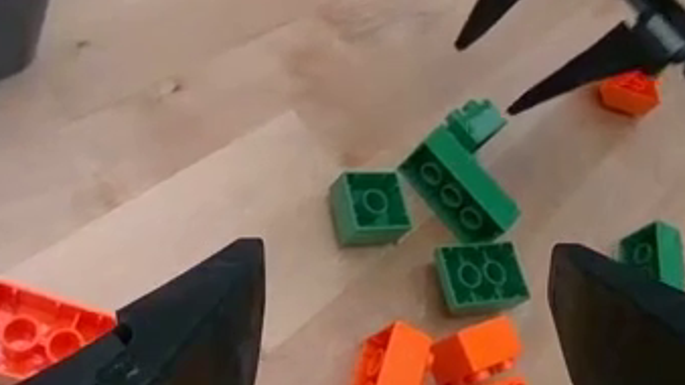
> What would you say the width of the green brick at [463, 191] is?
Width-wise, the green brick at [463, 191] comes in at 3.7 cm.
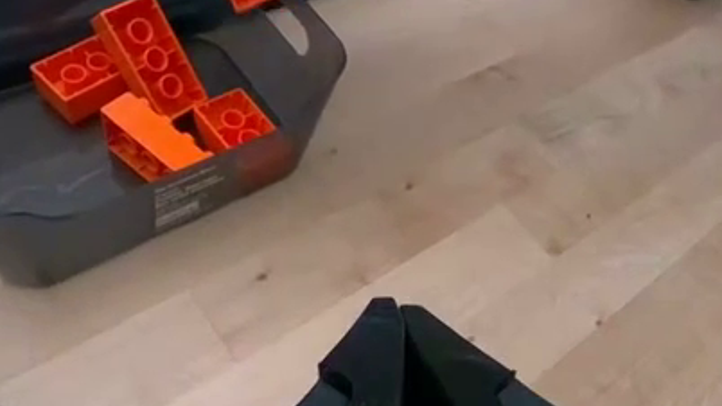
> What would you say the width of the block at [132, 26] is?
Width-wise, the block at [132, 26] comes in at 3.7 cm.
